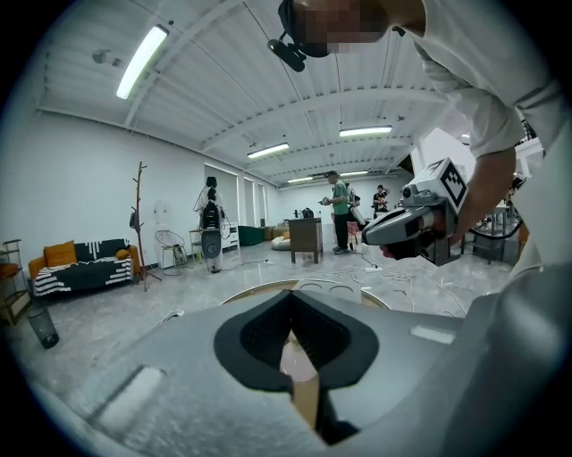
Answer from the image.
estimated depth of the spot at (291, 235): 7.6 ft.
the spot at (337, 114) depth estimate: 7.4 ft.
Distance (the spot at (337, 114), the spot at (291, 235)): 8.8 ft.
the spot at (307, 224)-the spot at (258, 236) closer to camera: The spot at (307, 224).
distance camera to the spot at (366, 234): 0.6 ft.
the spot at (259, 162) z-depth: 14.4 ft.
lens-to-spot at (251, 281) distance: 5.3 ft.
